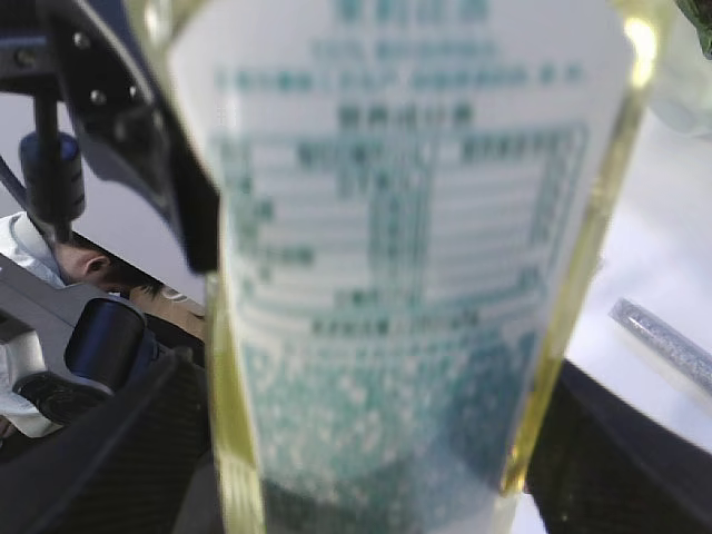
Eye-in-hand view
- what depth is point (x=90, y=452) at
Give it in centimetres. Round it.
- Approximately 8 centimeters.
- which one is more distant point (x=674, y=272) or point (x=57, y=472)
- Point (x=674, y=272).
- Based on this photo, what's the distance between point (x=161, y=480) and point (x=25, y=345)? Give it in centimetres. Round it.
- Approximately 41 centimeters.
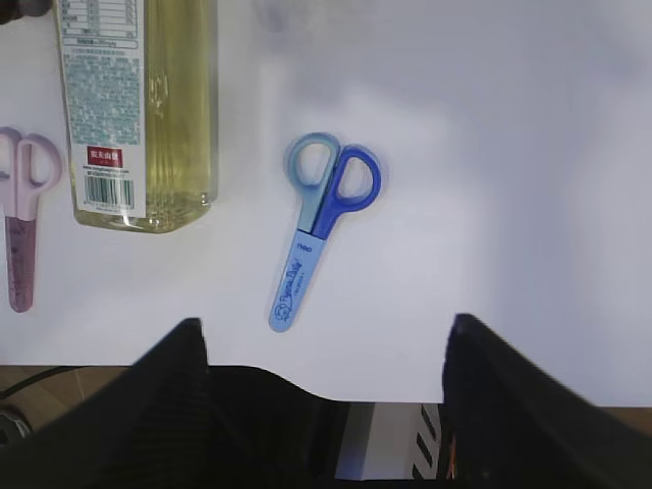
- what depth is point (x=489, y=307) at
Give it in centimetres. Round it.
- Approximately 28 centimeters.
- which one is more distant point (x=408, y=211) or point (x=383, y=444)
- Point (x=383, y=444).
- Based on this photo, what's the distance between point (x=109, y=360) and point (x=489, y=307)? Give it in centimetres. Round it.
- Approximately 26 centimeters.
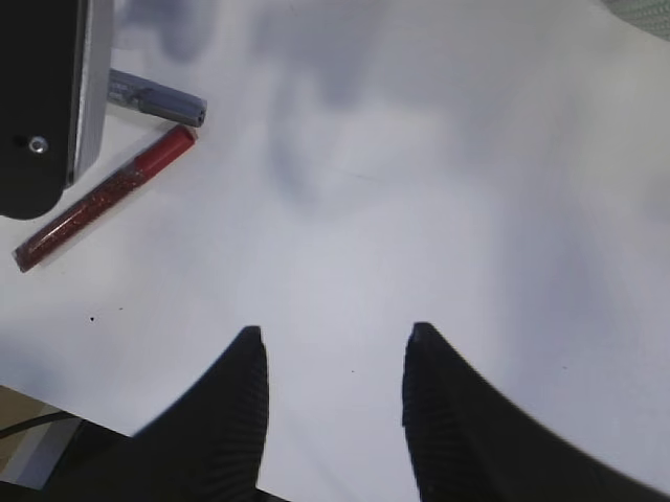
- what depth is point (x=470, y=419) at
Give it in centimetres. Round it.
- Approximately 8 centimeters.
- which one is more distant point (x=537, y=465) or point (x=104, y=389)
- Point (x=104, y=389).
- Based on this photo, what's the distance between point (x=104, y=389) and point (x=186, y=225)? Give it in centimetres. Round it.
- Approximately 12 centimeters.
